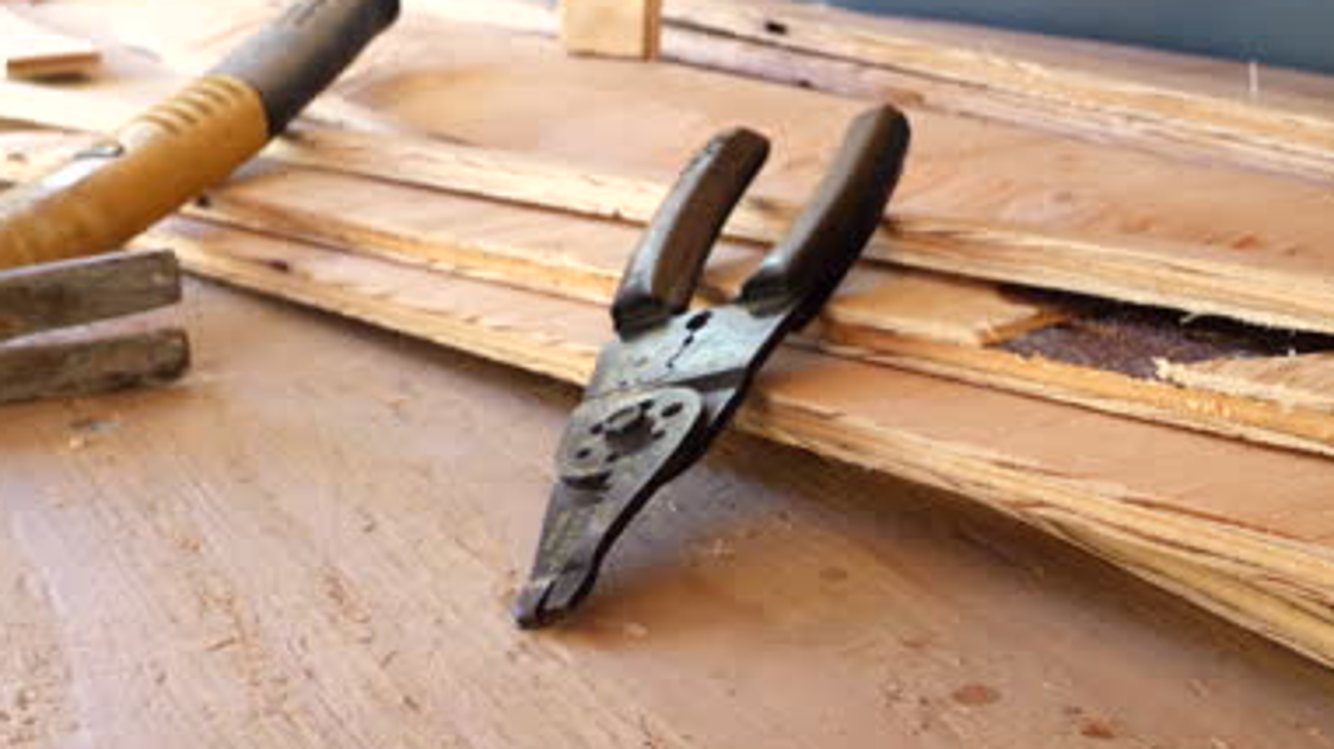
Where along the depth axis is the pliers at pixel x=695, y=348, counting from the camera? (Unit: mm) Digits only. 810
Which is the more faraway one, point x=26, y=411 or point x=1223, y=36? point x=1223, y=36
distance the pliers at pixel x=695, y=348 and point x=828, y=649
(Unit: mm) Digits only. 105
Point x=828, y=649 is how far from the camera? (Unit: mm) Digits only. 749
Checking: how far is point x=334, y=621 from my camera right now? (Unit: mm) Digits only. 760
